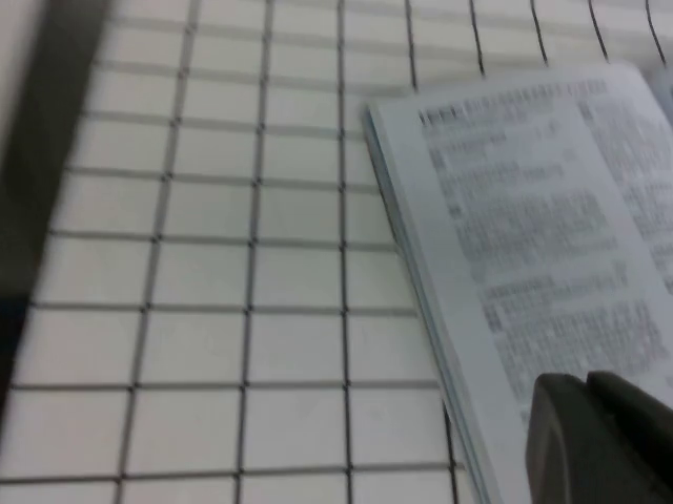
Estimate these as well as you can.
camera-to-point at (410,362) distance (m): 0.34
camera-to-book near (536,242) distance (m): 0.39
the point at (151,464) camera range (m): 0.29
est. distance the book near (536,242) to the point at (242,358) (m): 0.20
the point at (527,326) depth from viewpoint (m): 0.36
the point at (242,358) camera distance (m): 0.32
distance from camera to the point at (318,306) (m): 0.35
the point at (33,301) observed depth (m): 0.32
